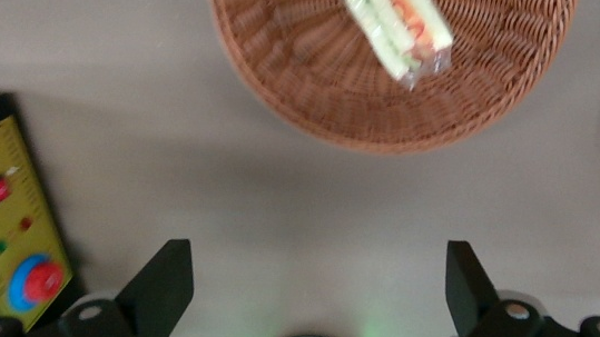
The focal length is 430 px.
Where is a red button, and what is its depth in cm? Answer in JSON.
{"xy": [43, 283], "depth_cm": 47.6}
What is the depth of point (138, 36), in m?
0.422
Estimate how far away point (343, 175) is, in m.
0.480
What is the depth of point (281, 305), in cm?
57.1
